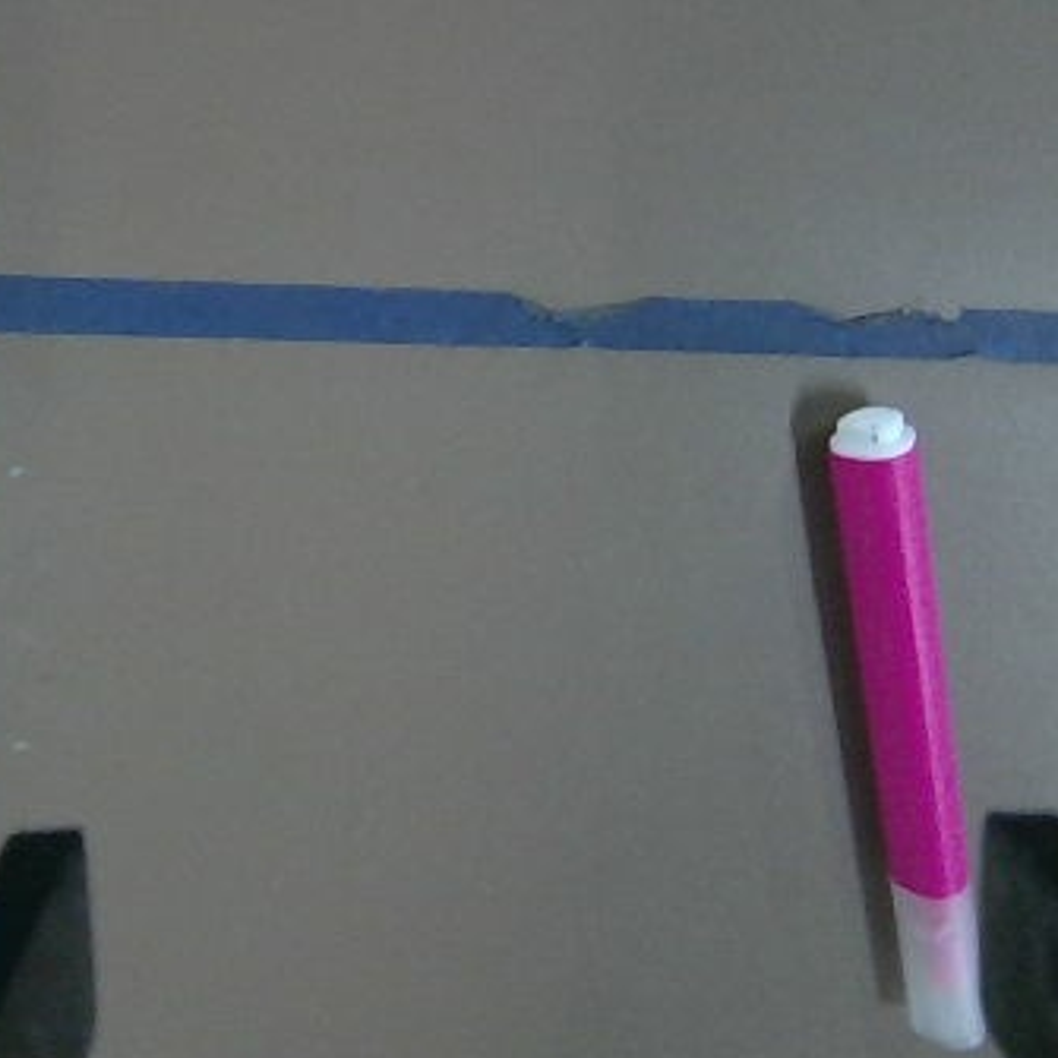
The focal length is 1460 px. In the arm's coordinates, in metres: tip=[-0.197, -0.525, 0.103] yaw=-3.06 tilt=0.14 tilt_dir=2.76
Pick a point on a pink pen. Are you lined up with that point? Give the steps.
Pink pen: at (876, 468)
Spot straight below the gripper: (410, 556)
Error right in the image ~ 0.083 m
Error up in the image ~ 0.015 m
Image right, in the arm's axes = (cos(yaw), sin(yaw)) = (cos(-3.06), sin(-3.06)) = (-0.997, -0.082)
Image up, in the arm's axes = (-sin(yaw), cos(yaw)) = (0.082, -0.997)
Move = error right * image right + error up * image up = 0.083 * (-0.997, -0.082) + 0.015 * (0.082, -0.997) = (-0.082, -0.022) m
New position = tip + move = (-0.197, -0.525) + (-0.082, -0.022) = (-0.279, -0.547) m
Distance to move = sqrt((-0.082)**2 + (-0.022)**2) = 0.085 m
Lined up (within 0.02 m)? 0.085 >= 0.02, so no
